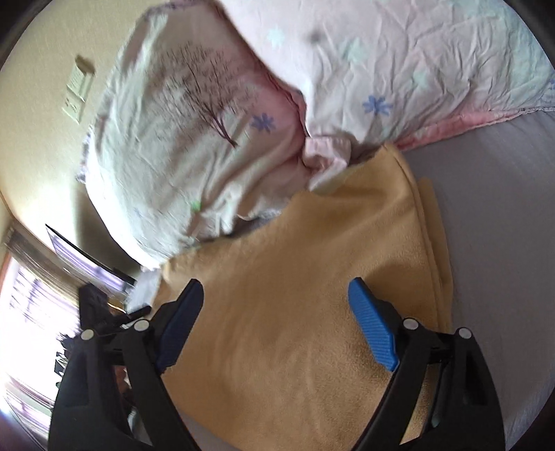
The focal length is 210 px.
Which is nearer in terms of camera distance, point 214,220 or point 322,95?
point 322,95

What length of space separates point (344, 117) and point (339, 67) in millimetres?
50

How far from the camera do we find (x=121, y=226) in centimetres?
32.7

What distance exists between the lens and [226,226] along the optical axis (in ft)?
0.947

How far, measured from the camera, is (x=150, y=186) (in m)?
0.254

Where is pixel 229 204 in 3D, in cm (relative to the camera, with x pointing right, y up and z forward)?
(-5.7, 2.9, 25.8)

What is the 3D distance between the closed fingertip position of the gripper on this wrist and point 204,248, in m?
0.218

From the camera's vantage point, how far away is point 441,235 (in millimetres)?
120

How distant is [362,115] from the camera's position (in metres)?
0.160

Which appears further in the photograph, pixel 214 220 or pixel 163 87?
pixel 214 220

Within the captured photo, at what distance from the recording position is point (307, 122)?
19.3 centimetres

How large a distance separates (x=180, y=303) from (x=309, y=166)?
0.662 ft

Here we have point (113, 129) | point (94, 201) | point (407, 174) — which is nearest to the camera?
point (407, 174)

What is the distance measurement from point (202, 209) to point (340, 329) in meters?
0.222

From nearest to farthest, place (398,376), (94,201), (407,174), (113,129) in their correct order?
(398,376), (407,174), (113,129), (94,201)

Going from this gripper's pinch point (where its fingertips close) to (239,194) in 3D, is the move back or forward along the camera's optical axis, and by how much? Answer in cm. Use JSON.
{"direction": "forward", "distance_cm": 11.5}

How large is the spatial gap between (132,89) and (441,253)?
1.132 ft

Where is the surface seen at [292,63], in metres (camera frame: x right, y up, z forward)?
(0.014, 0.144, 0.146)

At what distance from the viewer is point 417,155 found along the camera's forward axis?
0.603ft

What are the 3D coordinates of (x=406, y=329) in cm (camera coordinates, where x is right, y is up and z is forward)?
(5.2, -4.1, 6.7)

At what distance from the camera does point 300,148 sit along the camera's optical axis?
23.6cm

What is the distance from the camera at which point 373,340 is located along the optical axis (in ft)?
0.255

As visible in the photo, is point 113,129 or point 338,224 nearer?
point 338,224

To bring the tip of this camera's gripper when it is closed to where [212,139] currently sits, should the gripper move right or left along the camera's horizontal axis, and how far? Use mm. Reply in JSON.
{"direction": "left", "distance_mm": 71}

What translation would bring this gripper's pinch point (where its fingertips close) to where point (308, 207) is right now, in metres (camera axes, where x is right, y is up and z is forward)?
(0.029, 0.055, 0.064)

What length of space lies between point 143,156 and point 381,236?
0.279m

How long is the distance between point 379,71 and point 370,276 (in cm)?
15.4
